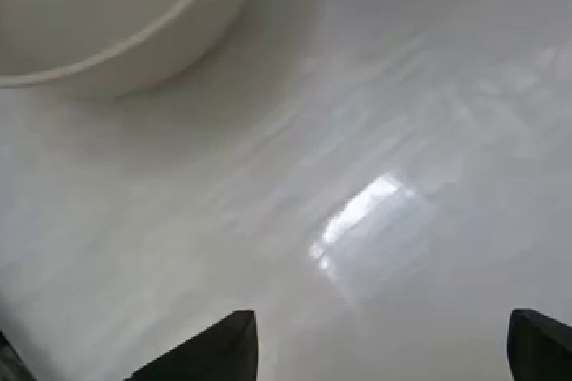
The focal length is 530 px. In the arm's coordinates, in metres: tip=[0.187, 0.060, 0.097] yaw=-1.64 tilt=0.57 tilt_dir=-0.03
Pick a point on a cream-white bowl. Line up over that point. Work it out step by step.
Cream-white bowl: pixel (86, 21)
Spot straight below the gripper: (366, 350)
Gap right in the picture ≈ -0.127 m
Gap up in the picture ≈ 0.151 m
Picture right, in the arm's axes = (cos(yaw), sin(yaw)) = (cos(-1.64), sin(-1.64)) = (-0.069, -0.998)
Picture up, in the arm's axes = (-sin(yaw), cos(yaw)) = (0.998, -0.069)
Move = gap right × picture right + gap up × picture up = -0.127 × (-0.069, -0.998) + 0.151 × (0.998, -0.069) = (0.159, 0.116) m
Goal = tip + move = (0.187, 0.060) + (0.159, 0.116) = (0.346, 0.176) m
Length of the move = √(0.159² + 0.116²) = 0.197 m
Lined up to begin with (within 0.02 m)? 0.197 ≥ 0.02, so no
